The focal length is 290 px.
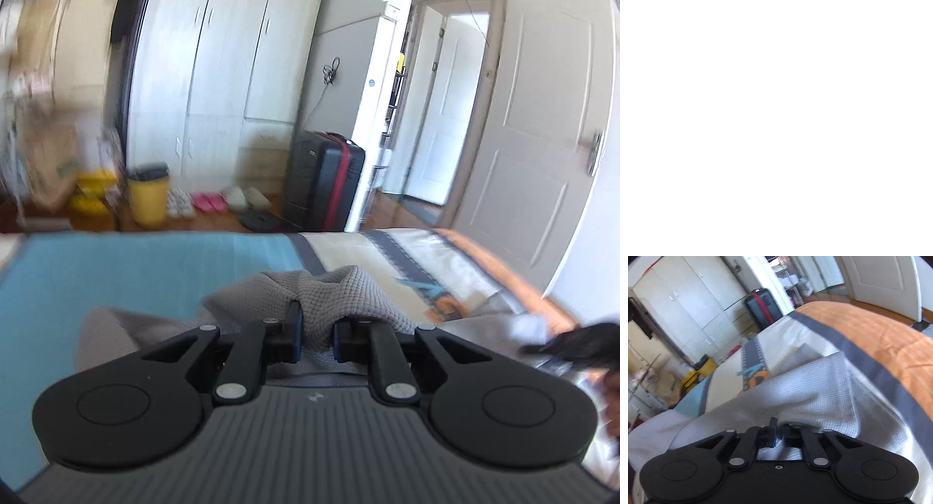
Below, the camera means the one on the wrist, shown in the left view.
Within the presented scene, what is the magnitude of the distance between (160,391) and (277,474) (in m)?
0.036

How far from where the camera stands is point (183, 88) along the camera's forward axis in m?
1.306

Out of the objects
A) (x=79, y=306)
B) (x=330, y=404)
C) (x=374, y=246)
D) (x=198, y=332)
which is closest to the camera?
(x=330, y=404)

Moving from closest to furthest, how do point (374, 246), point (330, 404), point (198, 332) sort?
point (330, 404)
point (198, 332)
point (374, 246)

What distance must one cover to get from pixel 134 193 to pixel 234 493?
144.6cm

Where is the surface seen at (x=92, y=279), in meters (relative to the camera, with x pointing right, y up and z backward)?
(-0.291, -0.028, -0.297)

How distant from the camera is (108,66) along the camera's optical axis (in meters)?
1.069

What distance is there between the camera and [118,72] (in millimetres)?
1096

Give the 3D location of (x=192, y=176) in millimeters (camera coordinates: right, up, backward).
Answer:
(-741, 486, -1600)

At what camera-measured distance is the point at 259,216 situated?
154.7 cm

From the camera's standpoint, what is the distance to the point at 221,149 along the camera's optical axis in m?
1.614

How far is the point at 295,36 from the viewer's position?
142.5cm

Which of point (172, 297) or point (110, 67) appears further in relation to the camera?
point (110, 67)

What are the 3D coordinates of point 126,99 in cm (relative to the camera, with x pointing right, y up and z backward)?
(-102.9, 86.4, -116.3)

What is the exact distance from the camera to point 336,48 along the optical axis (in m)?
1.307

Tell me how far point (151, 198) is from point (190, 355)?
137.8cm

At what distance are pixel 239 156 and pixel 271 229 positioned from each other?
1.956 feet

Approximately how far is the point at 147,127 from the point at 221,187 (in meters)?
0.611

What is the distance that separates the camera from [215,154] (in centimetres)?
161.3

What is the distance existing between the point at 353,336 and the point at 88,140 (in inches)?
75.85

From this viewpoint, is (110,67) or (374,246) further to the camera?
(110,67)

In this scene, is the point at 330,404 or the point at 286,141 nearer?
the point at 330,404

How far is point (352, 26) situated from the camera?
1.140 m
